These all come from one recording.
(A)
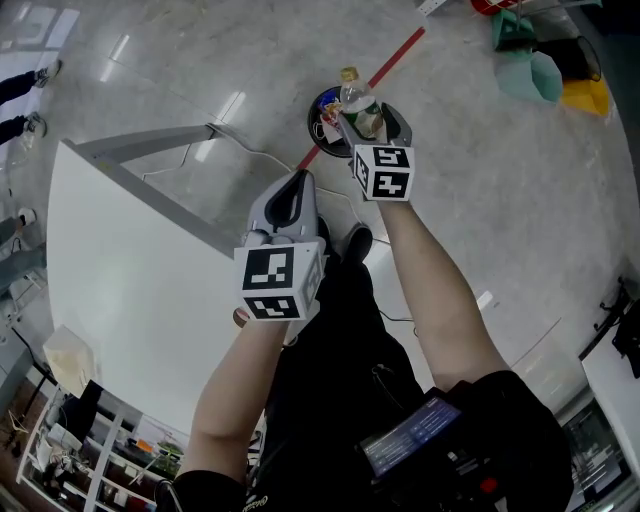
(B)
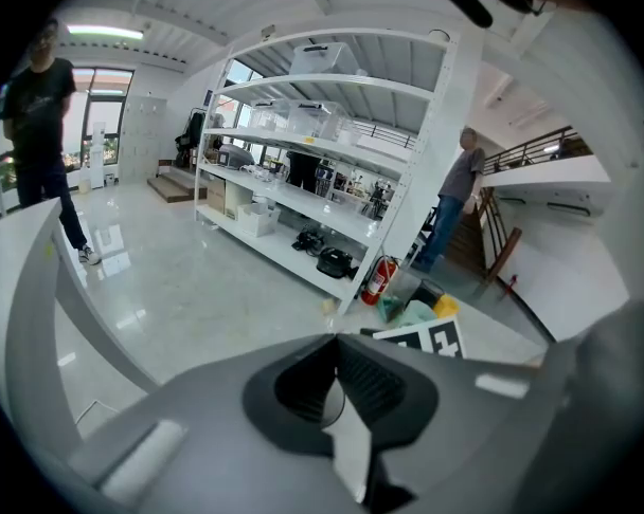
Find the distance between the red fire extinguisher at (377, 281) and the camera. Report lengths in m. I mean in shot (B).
1.16 meters
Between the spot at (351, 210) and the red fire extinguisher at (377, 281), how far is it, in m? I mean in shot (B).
0.65 meters
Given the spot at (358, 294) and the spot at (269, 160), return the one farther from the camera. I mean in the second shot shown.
The spot at (269, 160)
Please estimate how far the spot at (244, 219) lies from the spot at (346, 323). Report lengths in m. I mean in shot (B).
1.17 meters
